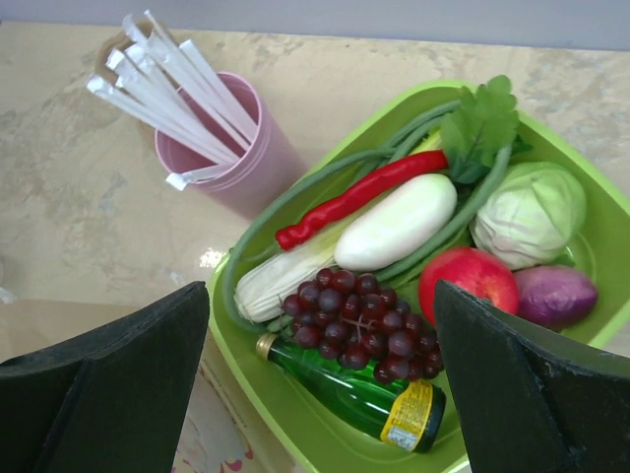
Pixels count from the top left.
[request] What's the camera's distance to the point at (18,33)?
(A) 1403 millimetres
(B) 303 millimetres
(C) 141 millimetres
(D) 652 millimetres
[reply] (D)
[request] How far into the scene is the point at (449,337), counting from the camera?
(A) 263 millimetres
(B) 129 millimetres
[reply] (B)
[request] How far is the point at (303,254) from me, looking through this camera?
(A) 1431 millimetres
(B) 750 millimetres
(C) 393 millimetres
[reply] (C)
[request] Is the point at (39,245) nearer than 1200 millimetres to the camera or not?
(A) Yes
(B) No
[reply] (A)
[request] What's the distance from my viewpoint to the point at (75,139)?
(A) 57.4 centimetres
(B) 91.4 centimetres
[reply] (A)
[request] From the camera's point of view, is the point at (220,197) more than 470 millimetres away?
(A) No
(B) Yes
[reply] (A)
